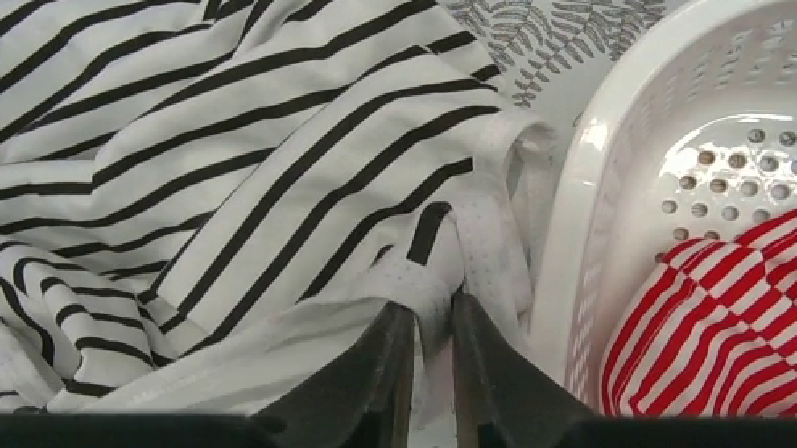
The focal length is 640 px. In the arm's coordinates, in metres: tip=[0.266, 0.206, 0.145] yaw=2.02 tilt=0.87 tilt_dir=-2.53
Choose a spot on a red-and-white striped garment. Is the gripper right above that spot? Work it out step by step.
Red-and-white striped garment: pixel (794, 318)
Going straight down, the gripper lands at: (432, 309)
Offset right in the picture ≈ 0.110 m
Offset up in the picture ≈ -0.014 m
Picture right, in the arm's axes = (cos(yaw), sin(yaw)) = (cos(2.02), sin(2.02)) = (-0.434, 0.901)
Picture up, in the arm's axes = (-sin(yaw), cos(yaw)) = (-0.901, -0.434)
Move = offset right * picture right + offset up * picture up = 0.110 * (-0.434, 0.901) + (-0.014) * (-0.901, -0.434) = (-0.035, 0.105) m
New position = tip + move = (0.266, 0.206) + (-0.035, 0.105) = (0.231, 0.311) m
Distance to move = sqrt((-0.035)^2 + 0.105^2) = 0.111 m
Lined up (within 0.02 m)? 0.111 >= 0.02, so no
